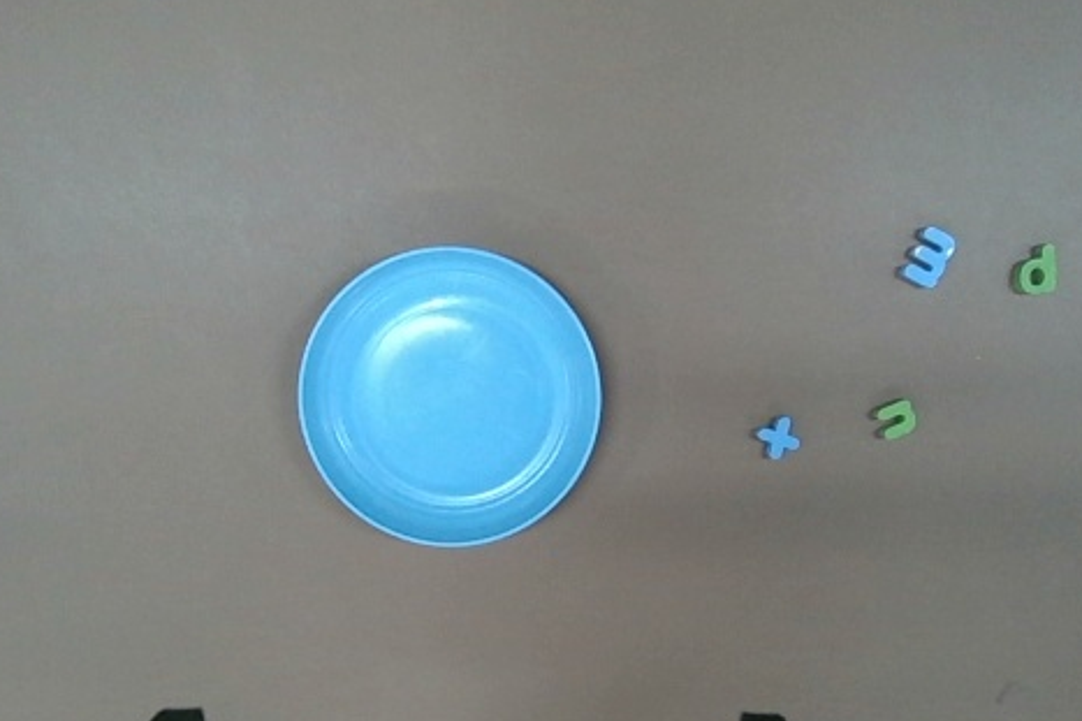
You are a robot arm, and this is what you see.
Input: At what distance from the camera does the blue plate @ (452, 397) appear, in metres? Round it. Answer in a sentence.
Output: The photo places the blue plate @ (452, 397) at a depth of 0.61m.
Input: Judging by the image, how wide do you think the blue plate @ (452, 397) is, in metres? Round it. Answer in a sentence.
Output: The real width of the blue plate @ (452, 397) is roughly 0.20m.
